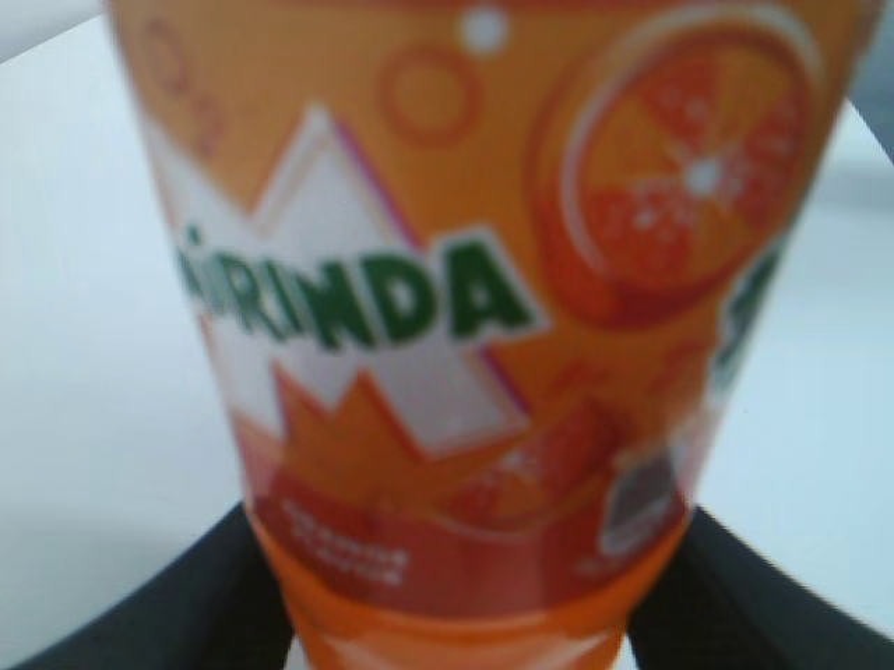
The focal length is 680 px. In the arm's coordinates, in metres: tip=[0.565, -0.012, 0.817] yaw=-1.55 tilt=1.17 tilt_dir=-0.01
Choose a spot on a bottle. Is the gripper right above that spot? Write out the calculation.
Bottle: pixel (460, 614)
Spot straight below the gripper: (434, 658)
Error right in the image ≈ -0.004 m
Error up in the image ≈ -0.033 m (as if seen from straight overhead; perspective puts the point's pixel above the landing spot)
Image right, in the arm's axes = (cos(yaw), sin(yaw)) = (cos(-1.55), sin(-1.55)) = (0.021, -1.000)
Image up, in the arm's axes = (-sin(yaw), cos(yaw)) = (1.000, 0.021)
Move = error right × image right + error up × image up = -0.004 × (0.021, -1.000) + (-0.033) × (1.000, 0.021) = (-0.033, 0.003) m
Target = tip + move = (0.565, -0.012) + (-0.033, 0.003) = (0.532, -0.009) m
Length of the move = √((-0.033)² + 0.003²) = 0.033 m
Lined up (within 0.02 m)? 0.033 ≥ 0.02, so no
